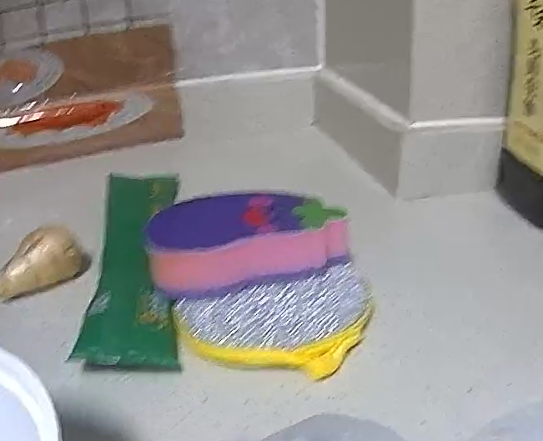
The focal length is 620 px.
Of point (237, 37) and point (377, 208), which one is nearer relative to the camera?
point (377, 208)

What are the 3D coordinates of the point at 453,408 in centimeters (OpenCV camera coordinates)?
(8.6, 8.5, 27.4)

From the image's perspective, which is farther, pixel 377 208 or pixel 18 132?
pixel 18 132

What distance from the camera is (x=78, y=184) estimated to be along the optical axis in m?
0.53

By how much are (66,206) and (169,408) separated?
0.26m

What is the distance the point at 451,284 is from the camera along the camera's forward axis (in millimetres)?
369

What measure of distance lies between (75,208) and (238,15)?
0.25 m

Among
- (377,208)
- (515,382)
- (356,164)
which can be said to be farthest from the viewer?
(356,164)

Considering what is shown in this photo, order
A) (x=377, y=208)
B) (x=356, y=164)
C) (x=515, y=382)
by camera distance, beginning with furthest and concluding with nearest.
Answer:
(x=356, y=164), (x=377, y=208), (x=515, y=382)

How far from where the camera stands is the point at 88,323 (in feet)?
1.04

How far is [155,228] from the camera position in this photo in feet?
1.12

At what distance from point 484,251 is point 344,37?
263mm

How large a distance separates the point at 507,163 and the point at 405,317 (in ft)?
0.63

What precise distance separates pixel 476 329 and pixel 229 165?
0.29 meters

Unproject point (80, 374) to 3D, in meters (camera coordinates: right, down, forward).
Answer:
(-0.099, 0.077, 0.304)

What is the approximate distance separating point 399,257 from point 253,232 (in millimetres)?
115

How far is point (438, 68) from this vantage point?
455mm

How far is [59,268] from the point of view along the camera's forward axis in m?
0.38

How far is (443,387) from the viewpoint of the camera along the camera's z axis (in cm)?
28.7

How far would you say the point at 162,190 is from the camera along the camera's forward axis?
1.586ft

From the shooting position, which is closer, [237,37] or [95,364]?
[95,364]

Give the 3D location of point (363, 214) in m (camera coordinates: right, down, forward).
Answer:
(0.067, -0.005, 0.455)

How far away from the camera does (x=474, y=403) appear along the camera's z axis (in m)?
0.28
